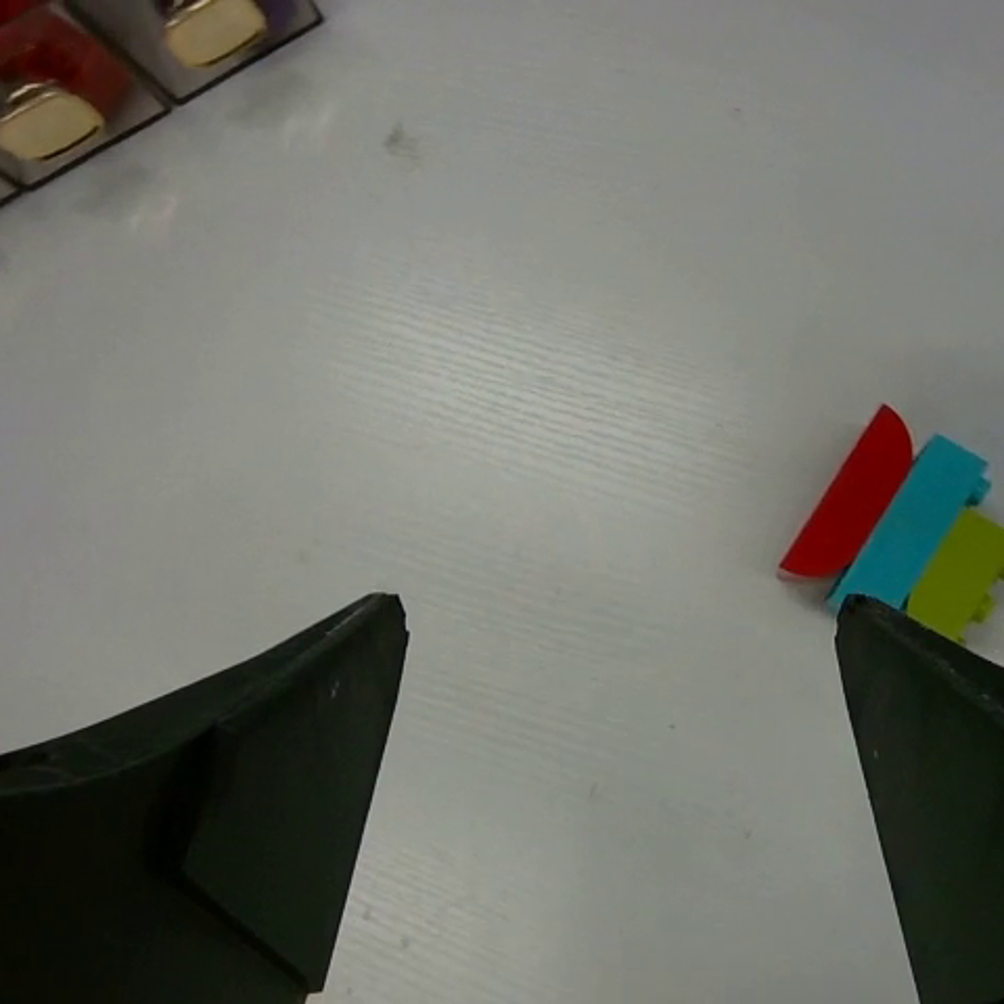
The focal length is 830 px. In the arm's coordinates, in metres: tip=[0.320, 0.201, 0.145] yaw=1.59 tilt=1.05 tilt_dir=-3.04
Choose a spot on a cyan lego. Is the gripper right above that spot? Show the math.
Cyan lego: at (946, 482)
Going straight down, the gripper lands at: (686, 635)
Offset right in the picture ~ 0.084 m
Offset up in the picture ~ 0.045 m
Picture right, in the arm's axes = (cos(yaw), sin(yaw)) = (cos(1.59), sin(1.59)) = (-0.019, 1.000)
Picture up, in the arm's axes = (-sin(yaw), cos(yaw)) = (-1.000, -0.019)
Move = offset right * picture right + offset up * picture up = 0.084 * (-0.019, 1.000) + 0.045 * (-1.000, -0.019) = (-0.047, 0.083) m
Target = tip + move = (0.320, 0.201) + (-0.047, 0.083) = (0.273, 0.284) m
Length of the move = sqrt((-0.047)**2 + 0.083**2) = 0.095 m
Lined up (within 0.02 m)? 0.095 >= 0.02, so no
